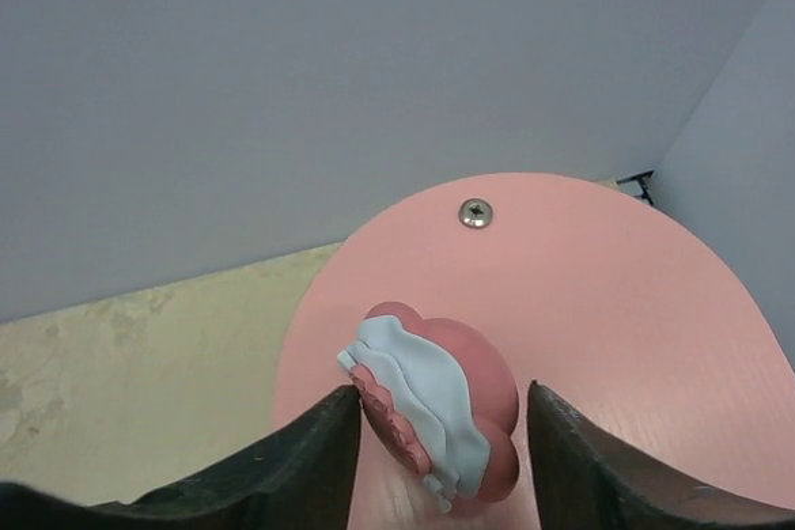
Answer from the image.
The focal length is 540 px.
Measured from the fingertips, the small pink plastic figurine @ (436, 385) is 0.031 m away.
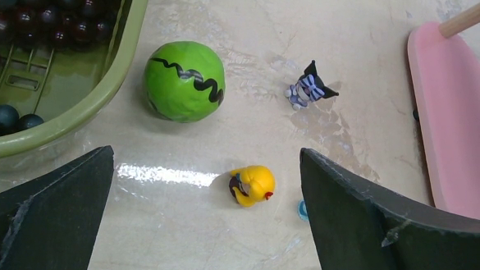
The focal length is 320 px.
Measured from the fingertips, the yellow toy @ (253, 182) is 0.168 m away.
